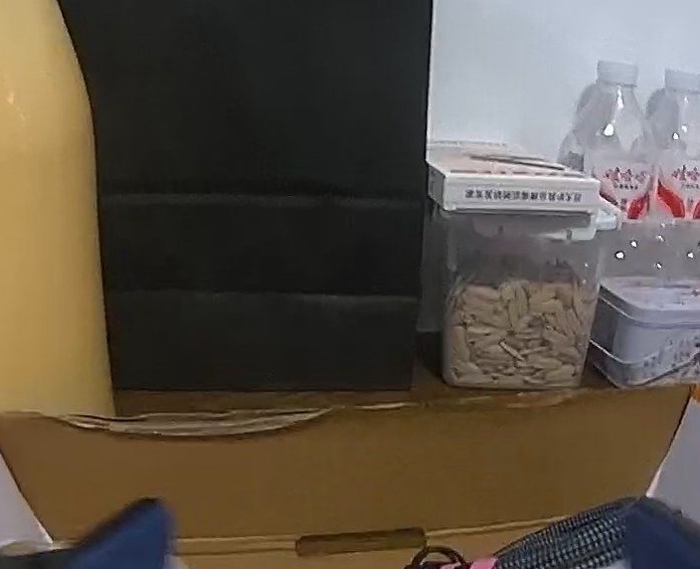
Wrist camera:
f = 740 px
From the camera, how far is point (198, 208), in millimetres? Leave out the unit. 451
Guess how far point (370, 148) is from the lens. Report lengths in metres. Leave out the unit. 0.445
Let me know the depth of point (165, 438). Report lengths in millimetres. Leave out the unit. 290
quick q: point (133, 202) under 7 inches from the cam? No
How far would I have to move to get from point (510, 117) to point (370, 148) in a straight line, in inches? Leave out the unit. 6.9
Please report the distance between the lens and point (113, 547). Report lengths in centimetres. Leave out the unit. 11.4
